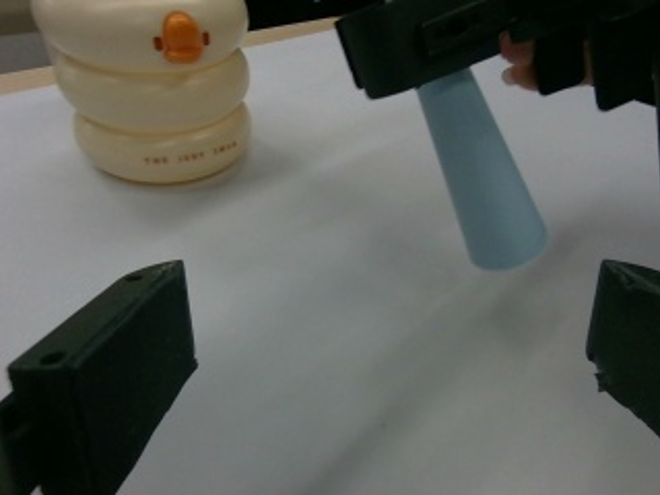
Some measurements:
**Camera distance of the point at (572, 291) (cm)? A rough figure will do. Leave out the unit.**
23

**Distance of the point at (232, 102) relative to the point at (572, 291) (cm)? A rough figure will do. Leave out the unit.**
21

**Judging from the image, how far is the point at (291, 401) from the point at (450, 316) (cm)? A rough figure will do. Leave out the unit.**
9

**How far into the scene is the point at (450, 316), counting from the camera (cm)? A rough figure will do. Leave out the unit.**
21

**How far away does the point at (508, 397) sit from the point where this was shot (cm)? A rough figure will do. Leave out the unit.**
18

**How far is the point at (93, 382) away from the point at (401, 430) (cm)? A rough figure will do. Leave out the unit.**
13

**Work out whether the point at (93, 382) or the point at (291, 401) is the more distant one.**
point at (291, 401)

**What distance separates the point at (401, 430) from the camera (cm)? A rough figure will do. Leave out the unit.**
17

